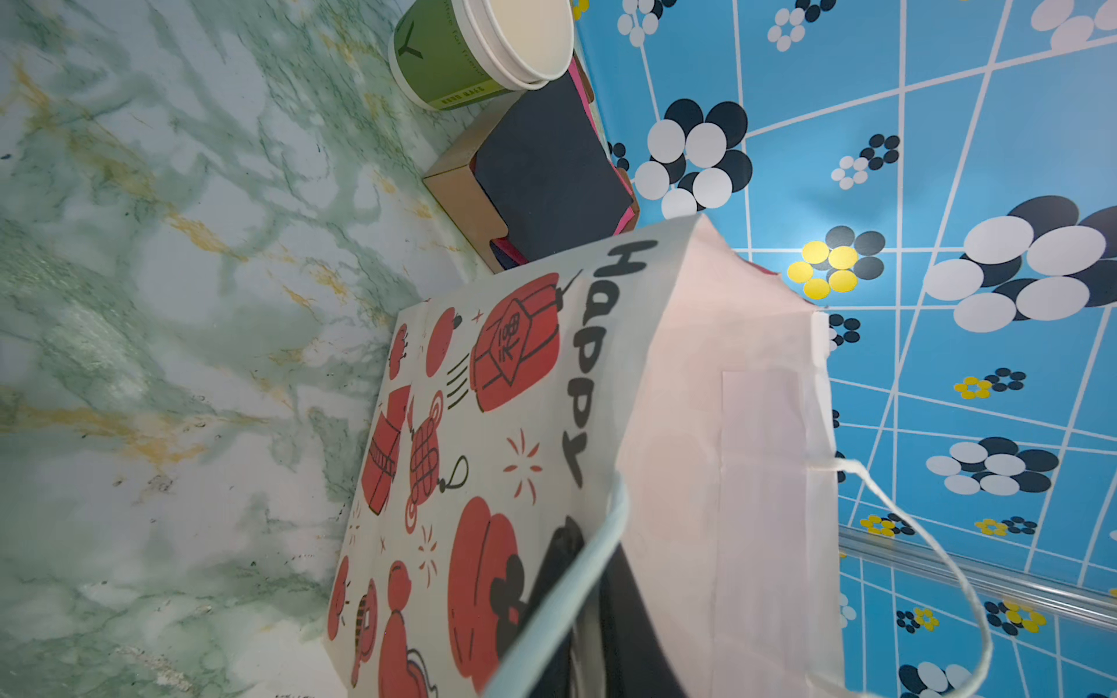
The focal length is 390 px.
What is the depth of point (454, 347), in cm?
19.5
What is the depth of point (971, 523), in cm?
64.6
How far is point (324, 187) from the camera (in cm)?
27.5
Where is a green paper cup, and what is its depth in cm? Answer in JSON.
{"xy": [471, 49], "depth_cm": 25.2}
